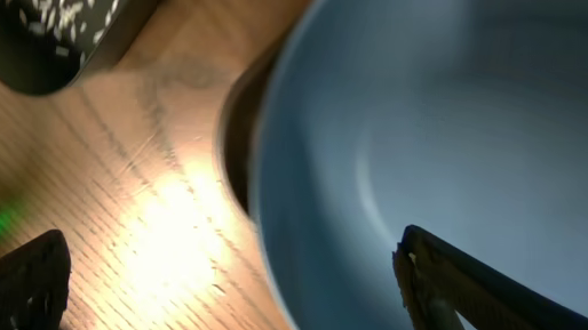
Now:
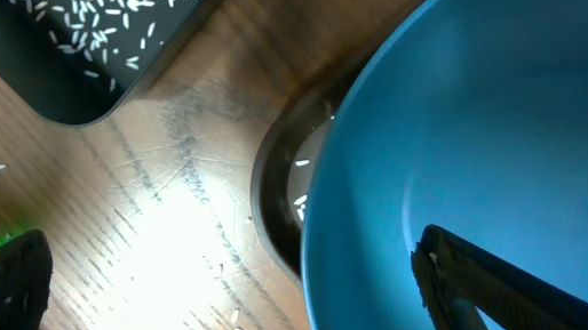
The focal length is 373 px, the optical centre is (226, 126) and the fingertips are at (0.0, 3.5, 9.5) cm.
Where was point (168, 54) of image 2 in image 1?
[131, 26]
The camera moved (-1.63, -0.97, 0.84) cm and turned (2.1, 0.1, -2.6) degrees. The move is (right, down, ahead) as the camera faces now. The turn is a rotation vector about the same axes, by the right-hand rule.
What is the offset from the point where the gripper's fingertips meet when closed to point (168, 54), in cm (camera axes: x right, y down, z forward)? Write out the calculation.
In image 1: (131, 26)
Lens distortion: small
With the camera's turn undone = (131, 26) rotated by (-2.1, -0.1, 2.6) degrees = (135, 36)
Parallax in x = 135 − 168 = -33 px
Pixels from centre = 135 − 226 = -91 px
Depth = (focal length × move right − pixels from centre × move ahead) / parallax = (373 × (-1.63) − (-91) × 0.84) / (-33) = (-607.99 − (-76.44)) / (-33) = -531.55 / (-33) = 16.1 cm
Right of the camera = (x − centre x) × depth / focal length = (168 − 226) × 16.1 / 373 = -2.5 cm
Down from the camera = (y − centre y) × depth / focal length = (54 − 126) × 16.1 / 373 = -3.1 cm
Offset = (right, down, depth) − fingertips = (-2.5, -3.1, 16.1) − (0.0, 3.5, 9.5) = (-2.5, -6.6, 6.6) cm
Between the fingers? no
